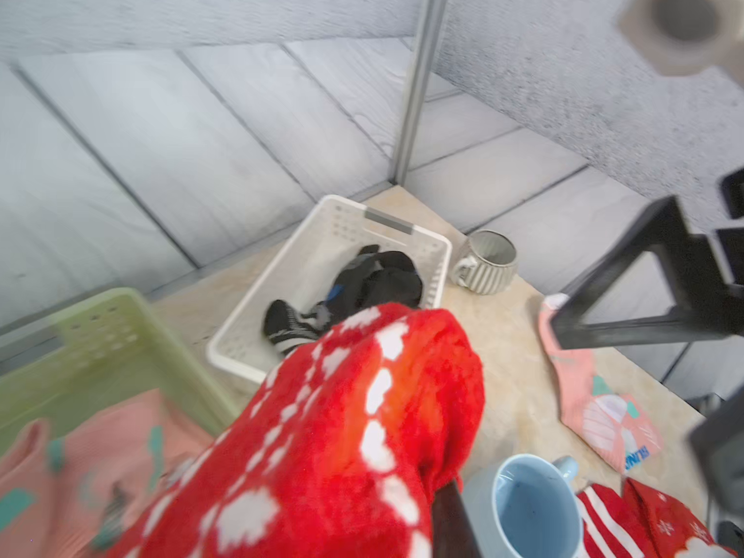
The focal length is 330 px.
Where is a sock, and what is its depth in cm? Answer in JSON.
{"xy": [285, 328], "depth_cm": 38.7}
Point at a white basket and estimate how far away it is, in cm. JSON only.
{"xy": [341, 226], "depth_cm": 52.4}
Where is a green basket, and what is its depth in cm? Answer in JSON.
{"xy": [119, 355], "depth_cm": 35.4}
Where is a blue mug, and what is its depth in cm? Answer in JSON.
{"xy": [520, 505], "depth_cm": 35.3}
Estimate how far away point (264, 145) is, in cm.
46.6
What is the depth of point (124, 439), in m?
0.246
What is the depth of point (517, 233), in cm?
65.5
